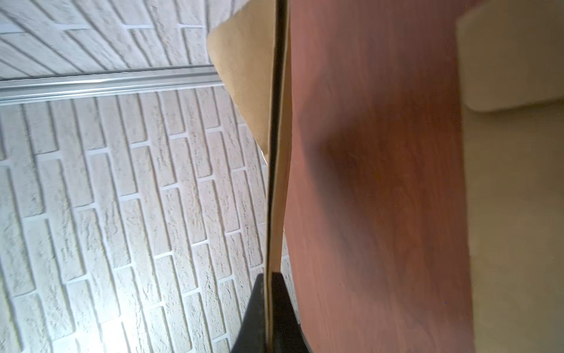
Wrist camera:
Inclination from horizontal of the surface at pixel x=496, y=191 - 0 degrees
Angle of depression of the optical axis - 18 degrees
